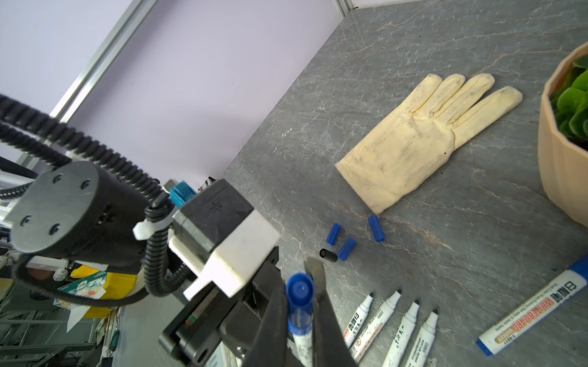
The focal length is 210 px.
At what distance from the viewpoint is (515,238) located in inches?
8.65

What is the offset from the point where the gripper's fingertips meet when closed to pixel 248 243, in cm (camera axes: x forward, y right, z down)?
(0.6, -2.3, -2.0)

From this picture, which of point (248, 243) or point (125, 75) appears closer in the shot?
point (248, 243)

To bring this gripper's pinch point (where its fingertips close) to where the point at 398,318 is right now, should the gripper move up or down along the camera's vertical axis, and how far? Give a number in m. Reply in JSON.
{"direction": "down", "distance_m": 0.110}

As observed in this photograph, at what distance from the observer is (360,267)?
0.300 m

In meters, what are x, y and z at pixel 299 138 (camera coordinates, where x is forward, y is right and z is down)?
(0.527, 0.005, -0.092)

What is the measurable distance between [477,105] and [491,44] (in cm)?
12.2

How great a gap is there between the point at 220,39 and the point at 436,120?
1.881ft

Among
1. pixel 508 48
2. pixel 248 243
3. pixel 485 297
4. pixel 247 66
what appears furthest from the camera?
pixel 247 66

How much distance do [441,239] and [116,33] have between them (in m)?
0.724

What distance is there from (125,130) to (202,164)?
0.220 metres

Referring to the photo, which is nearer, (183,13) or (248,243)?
(248,243)

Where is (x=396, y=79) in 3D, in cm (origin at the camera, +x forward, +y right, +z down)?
(41.8, 20.0, -18.5)

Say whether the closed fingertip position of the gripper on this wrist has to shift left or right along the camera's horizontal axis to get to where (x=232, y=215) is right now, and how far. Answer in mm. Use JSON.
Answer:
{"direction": "left", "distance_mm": 32}

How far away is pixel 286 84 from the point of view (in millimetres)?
703

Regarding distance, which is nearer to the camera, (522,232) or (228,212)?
(228,212)

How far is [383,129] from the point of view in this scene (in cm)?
37.3

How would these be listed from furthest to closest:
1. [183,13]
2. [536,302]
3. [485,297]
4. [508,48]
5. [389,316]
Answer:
1. [183,13]
2. [508,48]
3. [389,316]
4. [485,297]
5. [536,302]

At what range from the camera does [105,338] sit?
66.8cm

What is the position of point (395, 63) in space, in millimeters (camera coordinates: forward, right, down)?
(439, 207, -226)

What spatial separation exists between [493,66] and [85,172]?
0.494 m

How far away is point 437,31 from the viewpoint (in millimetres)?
408

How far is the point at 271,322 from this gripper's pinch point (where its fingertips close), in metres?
0.026

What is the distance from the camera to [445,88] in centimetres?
32.8

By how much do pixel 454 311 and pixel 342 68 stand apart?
0.522 metres

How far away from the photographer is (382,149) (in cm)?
35.8

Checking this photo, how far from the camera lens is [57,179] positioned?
0.135 meters
